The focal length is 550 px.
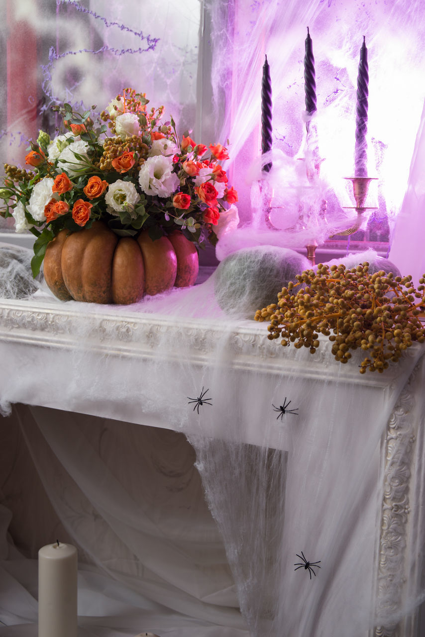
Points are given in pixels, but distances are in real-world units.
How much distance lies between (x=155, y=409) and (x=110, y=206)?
0.40m

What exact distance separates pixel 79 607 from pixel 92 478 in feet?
1.02

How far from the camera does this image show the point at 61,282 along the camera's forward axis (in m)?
1.11

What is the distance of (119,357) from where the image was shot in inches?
40.3

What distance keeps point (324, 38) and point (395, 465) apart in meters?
0.88

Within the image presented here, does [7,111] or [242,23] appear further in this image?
[7,111]

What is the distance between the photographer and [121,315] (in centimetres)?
101

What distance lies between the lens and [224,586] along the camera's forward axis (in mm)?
1358

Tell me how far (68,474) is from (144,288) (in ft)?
2.44

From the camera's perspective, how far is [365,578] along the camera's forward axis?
0.83m

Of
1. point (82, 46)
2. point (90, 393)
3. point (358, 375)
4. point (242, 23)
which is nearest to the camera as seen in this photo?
point (358, 375)

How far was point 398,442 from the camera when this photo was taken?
0.80 meters

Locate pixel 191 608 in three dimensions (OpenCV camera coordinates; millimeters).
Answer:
(-51, 702, 1327)

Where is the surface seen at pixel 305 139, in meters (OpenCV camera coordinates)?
(0.20, -0.38, 1.17)

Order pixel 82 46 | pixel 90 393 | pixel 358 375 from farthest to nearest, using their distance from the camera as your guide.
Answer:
1. pixel 82 46
2. pixel 90 393
3. pixel 358 375

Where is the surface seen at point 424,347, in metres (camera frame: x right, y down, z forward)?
(0.30, 0.04, 0.78)

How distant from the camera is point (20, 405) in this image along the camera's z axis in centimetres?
163

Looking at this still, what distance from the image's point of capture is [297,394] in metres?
0.87

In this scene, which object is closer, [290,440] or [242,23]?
[290,440]

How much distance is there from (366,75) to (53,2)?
3.21 feet

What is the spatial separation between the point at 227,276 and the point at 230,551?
477 millimetres

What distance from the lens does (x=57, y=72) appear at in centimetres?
152
